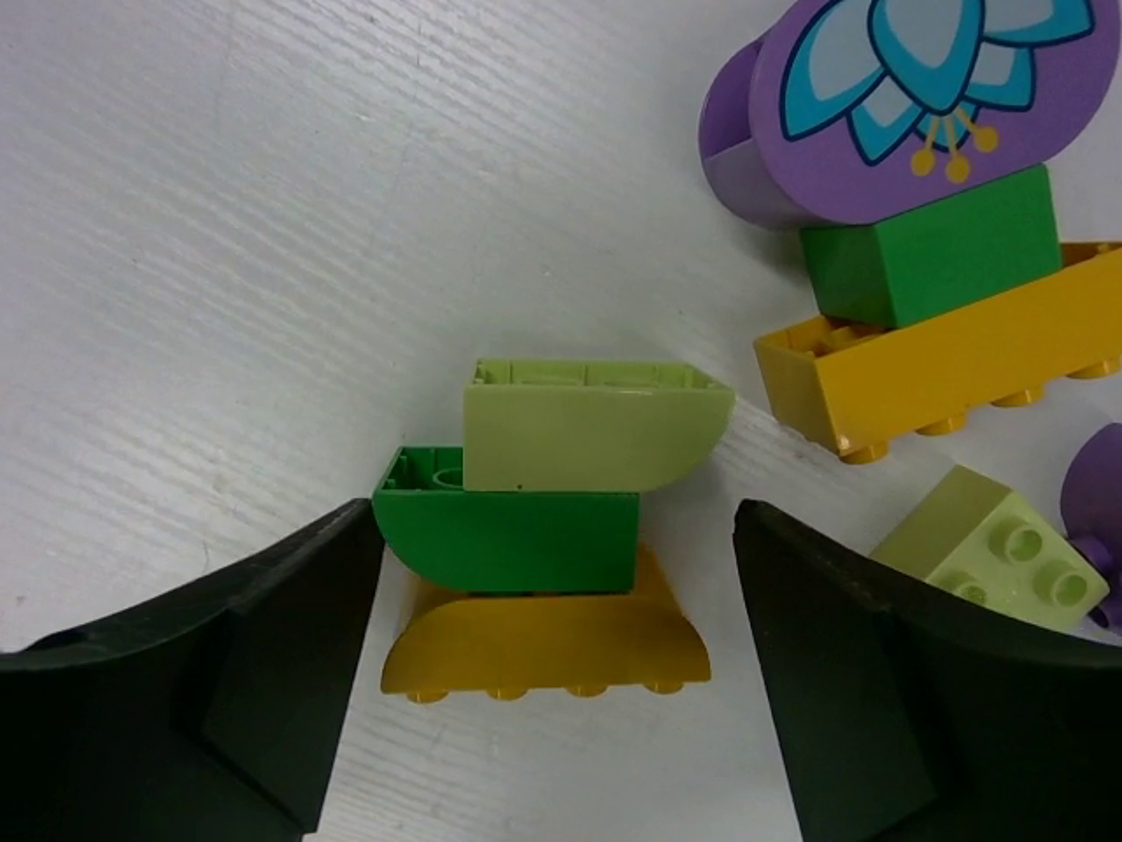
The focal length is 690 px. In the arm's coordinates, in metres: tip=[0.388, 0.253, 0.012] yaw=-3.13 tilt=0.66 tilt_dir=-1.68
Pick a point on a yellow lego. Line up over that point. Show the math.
Yellow lego: at (975, 542)
Spot straight below the gripper: (555, 515)
Gap right in the picture ~ 0.087 m
Gap up in the picture ~ -0.006 m
Picture right, in the arm's axes = (cos(yaw), sin(yaw)) = (cos(-3.13), sin(-3.13)) = (-1.000, -0.012)
Picture up, in the arm's axes = (-sin(yaw), cos(yaw)) = (0.012, -1.000)
Move = gap right * picture right + gap up * picture up = 0.087 * (-1.000, -0.012) + (-0.006) * (0.012, -1.000) = (-0.087, 0.005) m
Target = tip + move = (0.388, 0.253) + (-0.087, 0.005) = (0.301, 0.258) m
Distance to move = sqrt((-0.087)**2 + 0.005**2) = 0.087 m
Lined up already (within 0.02 m)? 0.087 >= 0.02, so no
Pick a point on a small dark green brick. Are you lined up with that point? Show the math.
Small dark green brick: at (952, 253)
Spot straight below the gripper: (555, 515)
Gap right in the picture ~ 0.068 m
Gap up in the picture ~ 0.053 m
Picture right, in the arm's axes = (cos(yaw), sin(yaw)) = (cos(-3.13), sin(-3.13)) = (-1.000, -0.012)
Picture up, in the arm's axes = (-sin(yaw), cos(yaw)) = (0.012, -1.000)
Move = gap right * picture right + gap up * picture up = 0.068 * (-1.000, -0.012) + 0.053 * (0.012, -1.000) = (-0.067, -0.054) m
Target = tip + move = (0.388, 0.253) + (-0.067, -0.054) = (0.321, 0.199) m
Distance to move = sqrt((-0.067)**2 + (-0.054)**2) = 0.086 m
Lined up (within 0.02 m)? 0.086 >= 0.02, so no
